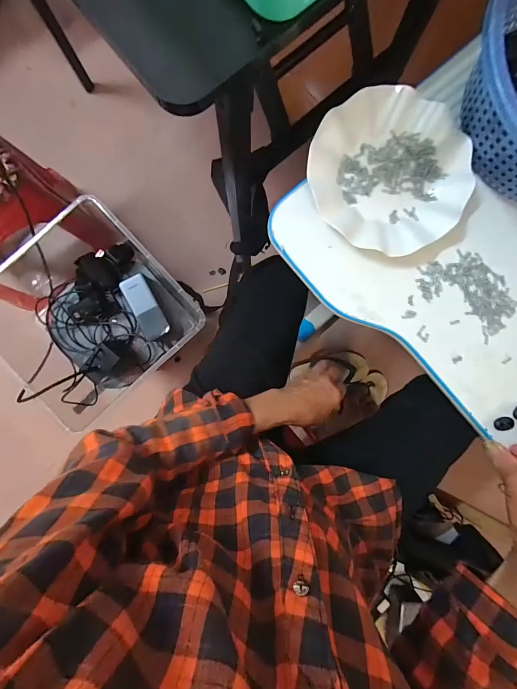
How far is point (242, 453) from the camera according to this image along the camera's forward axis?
0.429 meters

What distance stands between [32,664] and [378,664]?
0.220 metres

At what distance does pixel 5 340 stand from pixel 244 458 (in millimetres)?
584

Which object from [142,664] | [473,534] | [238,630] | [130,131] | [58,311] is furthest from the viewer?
[130,131]

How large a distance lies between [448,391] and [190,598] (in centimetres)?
34.3

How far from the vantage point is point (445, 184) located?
0.384 m

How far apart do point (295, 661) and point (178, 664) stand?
0.244 ft

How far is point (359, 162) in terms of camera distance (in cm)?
38.6

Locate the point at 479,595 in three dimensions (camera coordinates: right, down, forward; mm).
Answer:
(223, 254, 330)

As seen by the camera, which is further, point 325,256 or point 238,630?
point 325,256

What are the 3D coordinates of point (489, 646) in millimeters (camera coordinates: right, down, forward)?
(219, 287, 311)

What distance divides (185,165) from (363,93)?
3.055 feet

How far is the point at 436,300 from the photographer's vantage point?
15.44 inches

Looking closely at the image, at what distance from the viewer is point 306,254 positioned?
15.70 inches

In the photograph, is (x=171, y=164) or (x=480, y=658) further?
(x=171, y=164)

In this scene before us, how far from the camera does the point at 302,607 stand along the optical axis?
0.233 metres

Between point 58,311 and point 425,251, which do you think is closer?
point 425,251

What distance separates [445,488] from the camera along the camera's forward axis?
88.3cm

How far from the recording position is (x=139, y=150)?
112.7 cm

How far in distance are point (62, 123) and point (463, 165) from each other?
119.4 cm

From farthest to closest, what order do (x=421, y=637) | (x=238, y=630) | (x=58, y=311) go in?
(x=58, y=311) > (x=421, y=637) > (x=238, y=630)

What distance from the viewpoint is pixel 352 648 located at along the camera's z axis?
0.774 ft

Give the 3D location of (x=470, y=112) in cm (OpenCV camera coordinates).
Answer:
(23.3, -25.5, 36.0)
